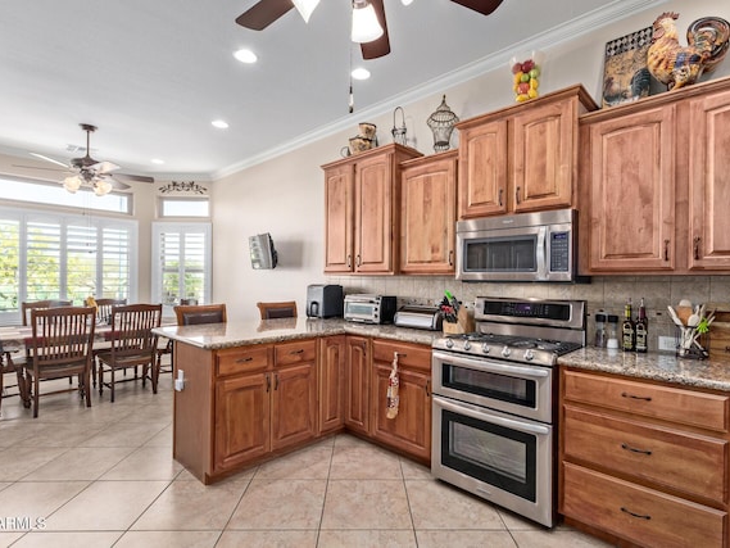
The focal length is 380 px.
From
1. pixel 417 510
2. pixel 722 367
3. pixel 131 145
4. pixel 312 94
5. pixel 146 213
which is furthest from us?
pixel 146 213

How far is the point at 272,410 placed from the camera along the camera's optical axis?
2667 millimetres

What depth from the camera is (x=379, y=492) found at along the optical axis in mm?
2357

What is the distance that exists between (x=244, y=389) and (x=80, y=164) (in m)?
3.46

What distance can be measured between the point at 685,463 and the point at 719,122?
5.25ft

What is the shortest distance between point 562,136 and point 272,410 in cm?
259

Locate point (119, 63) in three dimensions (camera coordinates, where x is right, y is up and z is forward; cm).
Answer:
(-198, 170, 306)

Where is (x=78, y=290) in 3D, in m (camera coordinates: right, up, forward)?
(-4.24, -0.25, 5.62)

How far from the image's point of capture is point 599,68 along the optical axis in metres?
2.51

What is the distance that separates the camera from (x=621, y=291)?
235 centimetres

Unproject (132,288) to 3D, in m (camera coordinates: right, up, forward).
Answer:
(-3.77, -0.23, 6.15)

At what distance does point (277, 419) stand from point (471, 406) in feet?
4.42

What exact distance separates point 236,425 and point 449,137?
2719 mm

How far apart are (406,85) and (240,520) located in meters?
3.47

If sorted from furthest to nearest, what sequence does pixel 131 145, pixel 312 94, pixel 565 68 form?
1. pixel 131 145
2. pixel 312 94
3. pixel 565 68

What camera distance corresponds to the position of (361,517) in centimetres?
210

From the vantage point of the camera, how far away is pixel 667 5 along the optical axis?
228 cm

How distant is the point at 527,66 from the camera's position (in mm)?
2510

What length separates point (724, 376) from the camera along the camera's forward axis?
1641 millimetres

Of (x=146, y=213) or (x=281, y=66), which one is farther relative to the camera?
(x=146, y=213)

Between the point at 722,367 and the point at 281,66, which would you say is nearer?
the point at 722,367

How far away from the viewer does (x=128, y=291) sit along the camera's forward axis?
612 cm

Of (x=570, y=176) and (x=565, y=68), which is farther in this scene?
(x=565, y=68)
